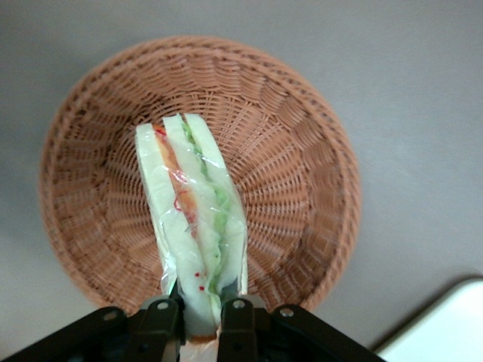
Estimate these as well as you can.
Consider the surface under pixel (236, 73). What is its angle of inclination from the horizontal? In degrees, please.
55

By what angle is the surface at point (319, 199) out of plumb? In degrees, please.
28

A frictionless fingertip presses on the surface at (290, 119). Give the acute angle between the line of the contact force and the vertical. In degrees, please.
62

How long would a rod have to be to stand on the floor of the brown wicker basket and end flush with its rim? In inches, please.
1.7

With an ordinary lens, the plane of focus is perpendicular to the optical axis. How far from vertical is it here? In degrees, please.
75

